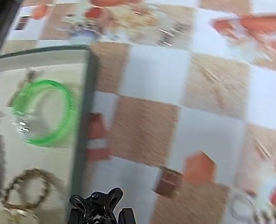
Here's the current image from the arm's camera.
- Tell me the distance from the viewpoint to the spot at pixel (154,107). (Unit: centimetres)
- 25.2 cm
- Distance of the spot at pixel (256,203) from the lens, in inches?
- 8.0 in
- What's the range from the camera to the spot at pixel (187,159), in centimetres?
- 23.0 cm
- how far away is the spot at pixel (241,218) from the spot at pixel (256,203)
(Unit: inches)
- 0.8 in
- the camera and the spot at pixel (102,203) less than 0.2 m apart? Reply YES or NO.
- YES
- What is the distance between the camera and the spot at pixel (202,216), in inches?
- 8.3 in
